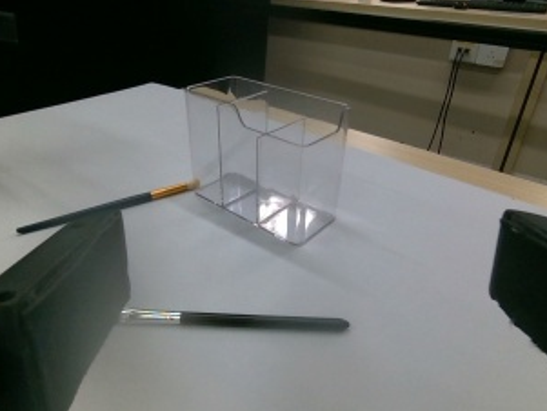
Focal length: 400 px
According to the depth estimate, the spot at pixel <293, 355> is 0.225 m from the camera.
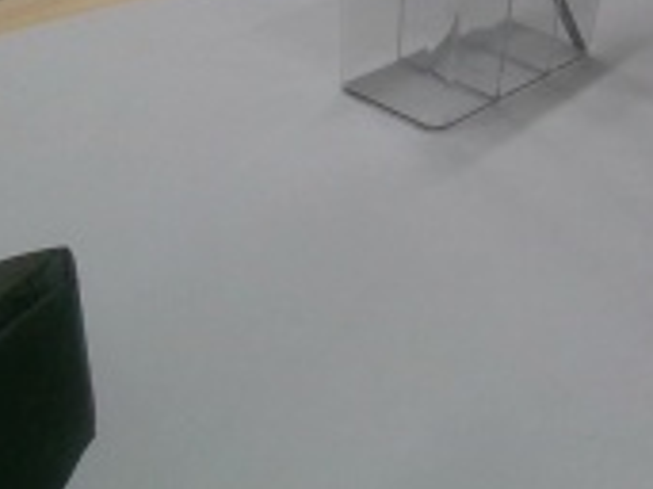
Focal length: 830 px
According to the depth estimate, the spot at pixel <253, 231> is 0.287 m from the camera.
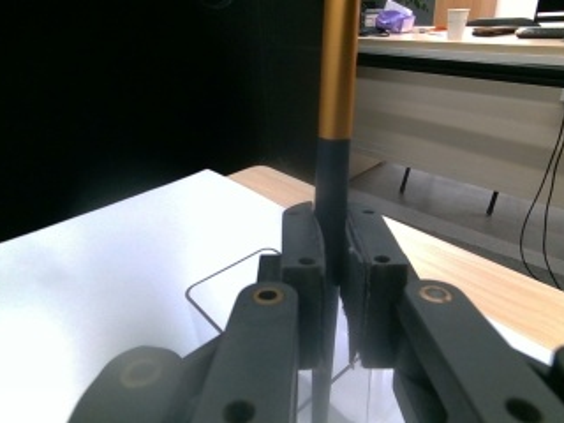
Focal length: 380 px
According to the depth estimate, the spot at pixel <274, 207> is 0.489 m from the camera.
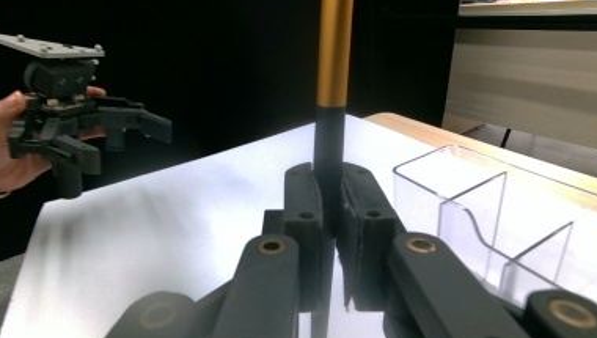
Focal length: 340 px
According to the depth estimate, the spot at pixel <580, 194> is 0.184 m from the camera.
